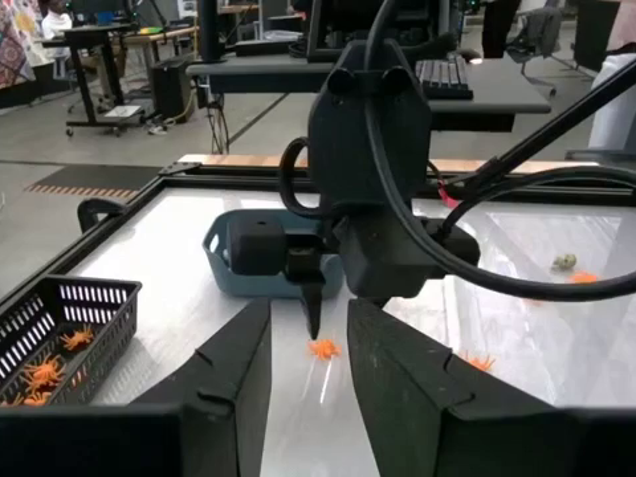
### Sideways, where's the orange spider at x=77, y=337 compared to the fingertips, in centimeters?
left: 19.8

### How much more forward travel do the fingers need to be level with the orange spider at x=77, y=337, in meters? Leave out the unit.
0.258

